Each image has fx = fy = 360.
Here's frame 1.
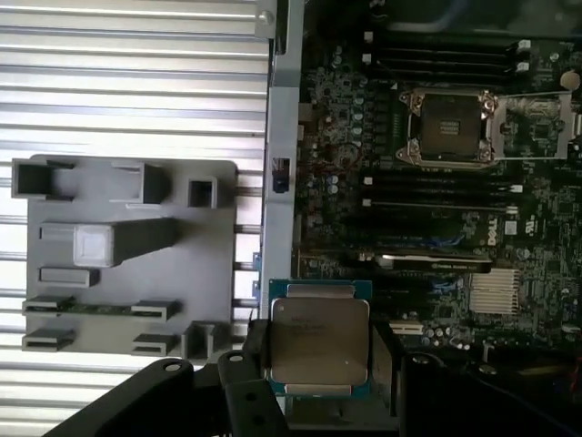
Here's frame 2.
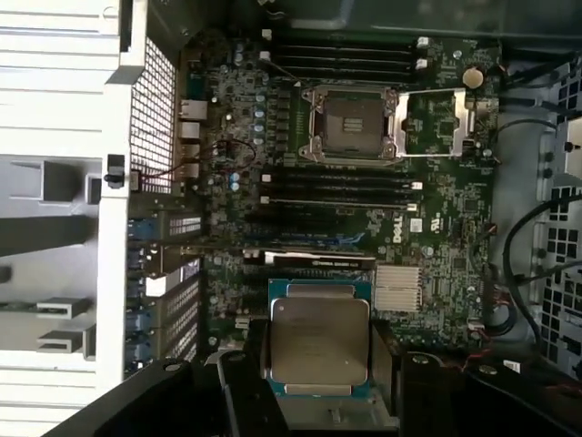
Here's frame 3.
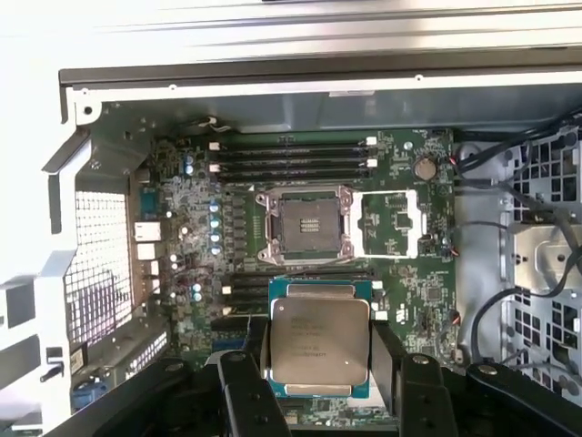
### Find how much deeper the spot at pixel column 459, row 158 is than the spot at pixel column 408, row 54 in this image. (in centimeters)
16.5 cm

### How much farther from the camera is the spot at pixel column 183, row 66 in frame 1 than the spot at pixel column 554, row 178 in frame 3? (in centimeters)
7.1 cm

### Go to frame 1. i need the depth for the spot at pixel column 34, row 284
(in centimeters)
37.7 cm

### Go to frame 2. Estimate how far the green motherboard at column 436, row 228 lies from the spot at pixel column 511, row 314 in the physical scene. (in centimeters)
11.3 cm

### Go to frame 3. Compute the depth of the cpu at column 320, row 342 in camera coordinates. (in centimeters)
15.7 cm

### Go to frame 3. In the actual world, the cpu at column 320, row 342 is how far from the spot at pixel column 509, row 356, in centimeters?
29.6 cm

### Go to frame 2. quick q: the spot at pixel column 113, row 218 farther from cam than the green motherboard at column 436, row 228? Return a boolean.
false

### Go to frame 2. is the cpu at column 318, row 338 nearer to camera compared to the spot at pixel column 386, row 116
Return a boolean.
true

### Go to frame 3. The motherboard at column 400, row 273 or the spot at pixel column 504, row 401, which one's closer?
the spot at pixel column 504, row 401

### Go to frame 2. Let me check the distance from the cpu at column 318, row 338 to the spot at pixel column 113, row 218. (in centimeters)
13.6 cm

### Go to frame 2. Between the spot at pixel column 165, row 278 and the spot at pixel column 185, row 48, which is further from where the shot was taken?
the spot at pixel column 185, row 48

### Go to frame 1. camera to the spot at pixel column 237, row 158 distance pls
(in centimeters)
37.6 cm

